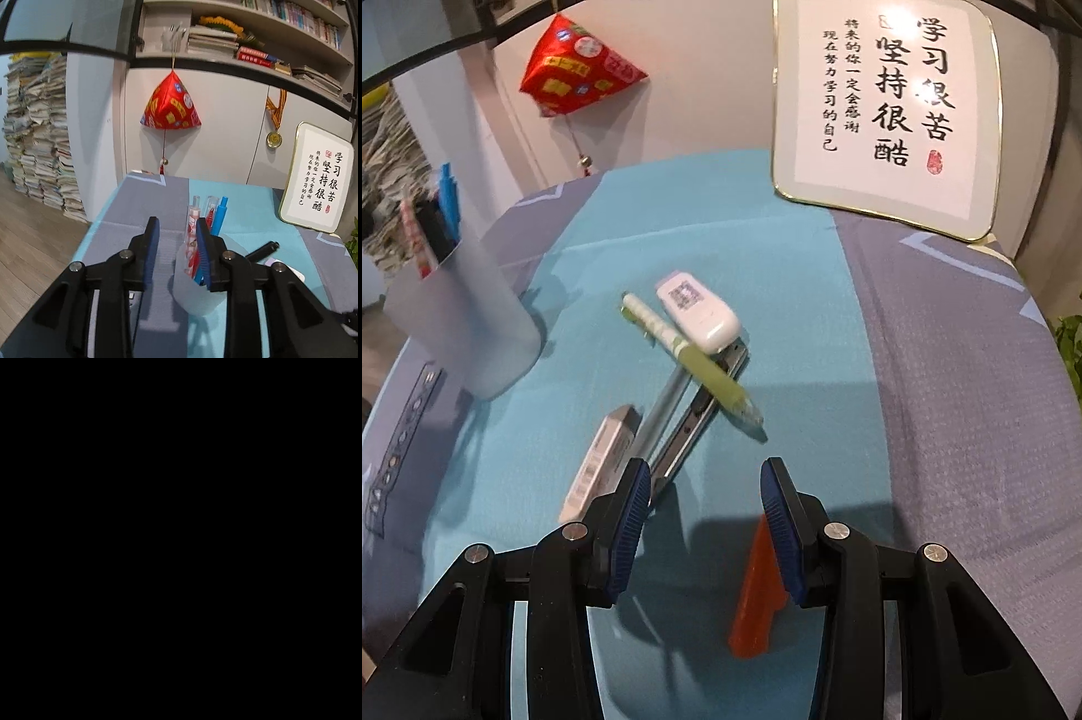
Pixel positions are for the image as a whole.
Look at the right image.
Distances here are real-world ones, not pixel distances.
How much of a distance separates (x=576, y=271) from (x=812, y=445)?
0.22 metres

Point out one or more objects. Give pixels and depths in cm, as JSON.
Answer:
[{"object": "metal ruler", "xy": [704, 409], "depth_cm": 15.5}, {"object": "white correction tape", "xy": [698, 314], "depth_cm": 16.4}, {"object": "framed calligraphy board", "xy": [886, 110], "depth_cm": 19.1}, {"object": "grey pen", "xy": [665, 403], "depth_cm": 16.4}, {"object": "cup", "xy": [472, 320], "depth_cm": 15.0}, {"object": "green pen", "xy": [694, 360], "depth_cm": 15.5}]

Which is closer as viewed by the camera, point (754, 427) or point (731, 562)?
point (731, 562)

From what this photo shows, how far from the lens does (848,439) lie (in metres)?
0.14

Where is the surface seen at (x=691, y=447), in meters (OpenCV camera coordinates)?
(-0.014, 0.040, 0.151)

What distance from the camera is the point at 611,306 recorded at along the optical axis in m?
0.22

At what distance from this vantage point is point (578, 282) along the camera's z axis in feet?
0.79

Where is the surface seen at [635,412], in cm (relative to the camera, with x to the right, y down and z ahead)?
(-4.1, 2.5, 15.7)

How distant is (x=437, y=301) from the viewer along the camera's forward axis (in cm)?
12.8

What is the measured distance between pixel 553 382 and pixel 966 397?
0.761ft

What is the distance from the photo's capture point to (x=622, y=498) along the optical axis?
0.285 ft

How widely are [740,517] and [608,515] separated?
0.07 m

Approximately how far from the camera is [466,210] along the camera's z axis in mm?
591

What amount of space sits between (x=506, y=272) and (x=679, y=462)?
0.886ft

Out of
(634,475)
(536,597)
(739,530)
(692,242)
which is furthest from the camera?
(692,242)

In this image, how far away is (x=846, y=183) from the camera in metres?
0.24

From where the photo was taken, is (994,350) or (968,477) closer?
(968,477)

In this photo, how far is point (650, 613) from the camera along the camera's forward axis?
107mm
